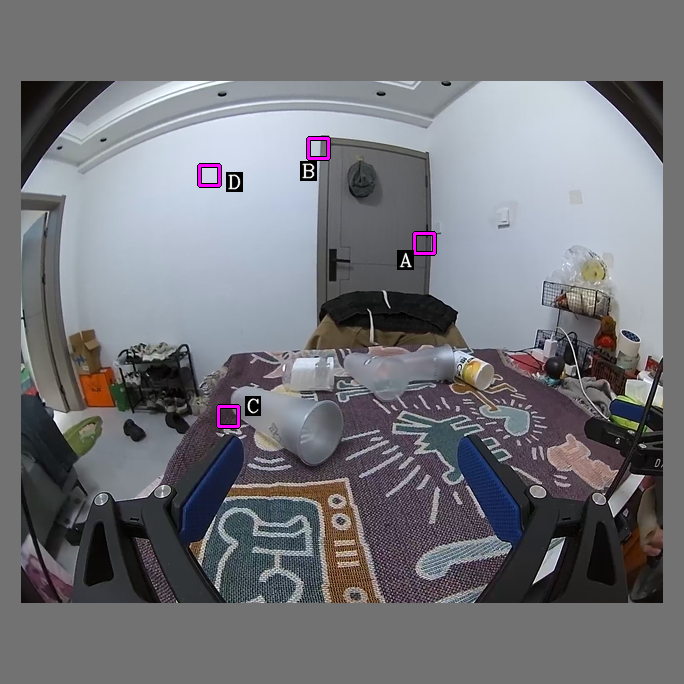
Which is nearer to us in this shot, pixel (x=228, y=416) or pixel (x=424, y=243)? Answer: pixel (x=228, y=416)
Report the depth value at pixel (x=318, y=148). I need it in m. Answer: 1.55
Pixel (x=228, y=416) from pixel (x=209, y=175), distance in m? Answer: 1.93
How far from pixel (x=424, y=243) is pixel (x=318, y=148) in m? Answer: 1.14
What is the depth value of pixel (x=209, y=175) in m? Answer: 1.45
